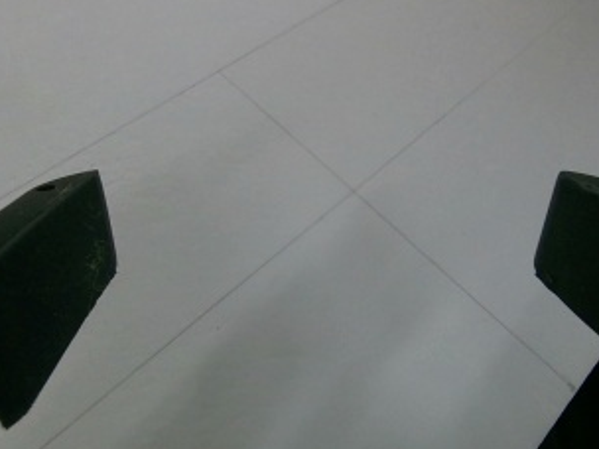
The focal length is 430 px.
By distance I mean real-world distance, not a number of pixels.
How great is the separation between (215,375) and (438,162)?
129 millimetres

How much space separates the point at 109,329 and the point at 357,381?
8.9 centimetres

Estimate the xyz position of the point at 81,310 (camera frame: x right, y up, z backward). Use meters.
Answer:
(-0.040, -0.016, -0.078)

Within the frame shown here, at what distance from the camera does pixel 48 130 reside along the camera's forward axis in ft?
0.621

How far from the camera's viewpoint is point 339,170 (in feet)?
0.616

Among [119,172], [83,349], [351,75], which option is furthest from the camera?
[351,75]

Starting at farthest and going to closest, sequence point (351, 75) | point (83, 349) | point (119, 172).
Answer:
point (351, 75) > point (119, 172) > point (83, 349)

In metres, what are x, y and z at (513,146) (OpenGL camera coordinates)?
(0.099, 0.036, -0.198)

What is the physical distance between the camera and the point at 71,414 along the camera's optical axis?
0.453 ft

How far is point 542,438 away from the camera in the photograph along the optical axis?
0.467 feet

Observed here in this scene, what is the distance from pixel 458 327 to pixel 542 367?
0.032 m

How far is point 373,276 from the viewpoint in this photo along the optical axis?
166 millimetres

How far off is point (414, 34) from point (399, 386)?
180mm

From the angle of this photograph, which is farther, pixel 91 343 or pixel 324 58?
pixel 324 58

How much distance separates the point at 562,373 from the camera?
0.499 ft

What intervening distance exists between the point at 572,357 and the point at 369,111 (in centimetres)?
13.1

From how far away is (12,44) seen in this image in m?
0.213

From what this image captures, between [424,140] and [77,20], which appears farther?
[77,20]

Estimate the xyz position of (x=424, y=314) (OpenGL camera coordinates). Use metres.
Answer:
(0.047, -0.034, -0.160)

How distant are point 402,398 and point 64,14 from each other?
247mm

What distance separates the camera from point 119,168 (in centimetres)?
18.2

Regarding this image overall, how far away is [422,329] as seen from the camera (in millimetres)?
157

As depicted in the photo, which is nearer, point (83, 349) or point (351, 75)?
point (83, 349)
